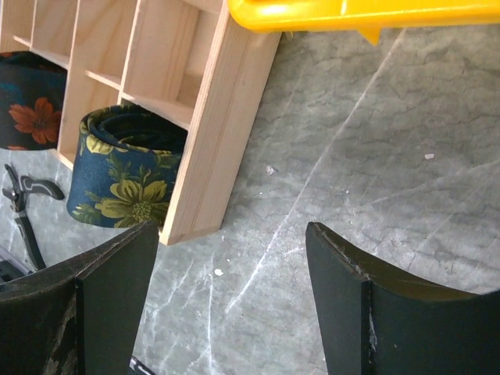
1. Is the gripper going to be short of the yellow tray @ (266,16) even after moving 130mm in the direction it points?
No
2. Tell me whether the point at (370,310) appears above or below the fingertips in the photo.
Below
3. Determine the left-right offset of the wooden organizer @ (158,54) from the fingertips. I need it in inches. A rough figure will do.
Left 2in
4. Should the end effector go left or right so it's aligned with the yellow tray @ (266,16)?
Right
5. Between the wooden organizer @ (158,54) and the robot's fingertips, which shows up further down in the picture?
The robot's fingertips
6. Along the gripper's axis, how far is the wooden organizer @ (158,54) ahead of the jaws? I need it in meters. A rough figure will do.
About 0.16m
